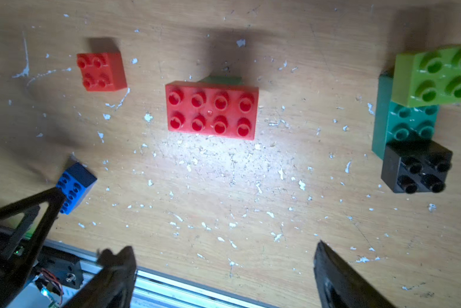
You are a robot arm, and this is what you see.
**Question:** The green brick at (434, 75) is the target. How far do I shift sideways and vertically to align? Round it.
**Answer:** Right 5 in and up 3 in.

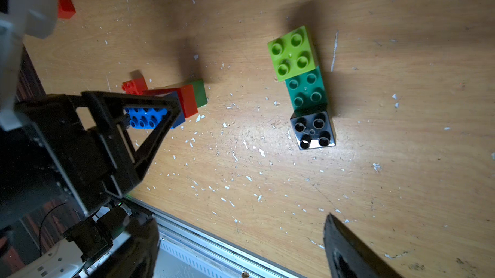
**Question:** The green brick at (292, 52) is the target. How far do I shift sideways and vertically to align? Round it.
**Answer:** Right 2 in and up 3 in.

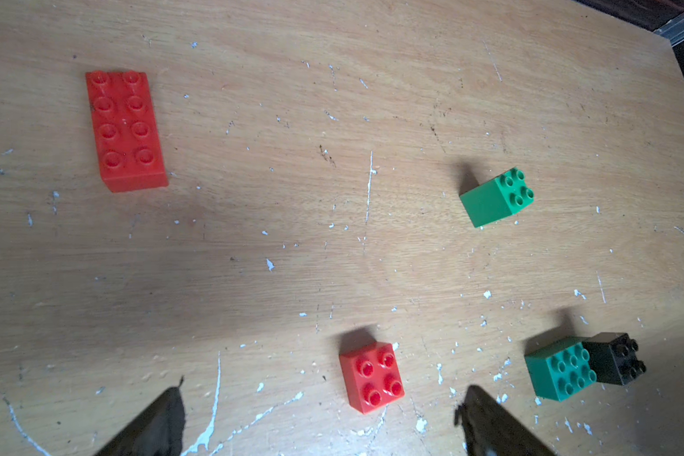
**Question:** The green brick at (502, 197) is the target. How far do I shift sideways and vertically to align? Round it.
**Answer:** Right 6 in and up 0 in.

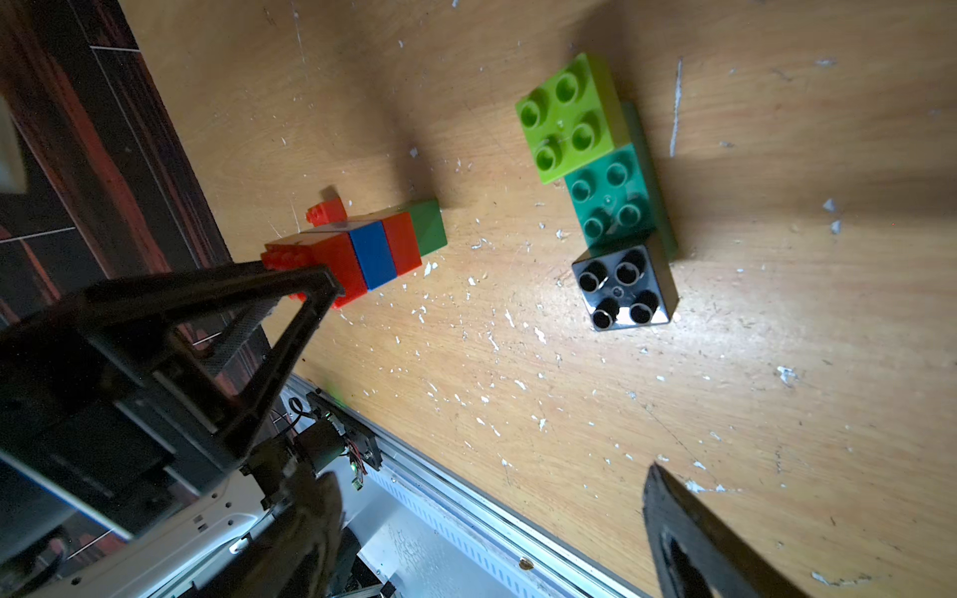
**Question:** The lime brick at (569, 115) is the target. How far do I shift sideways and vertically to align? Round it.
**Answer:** Right 1 in and up 3 in.

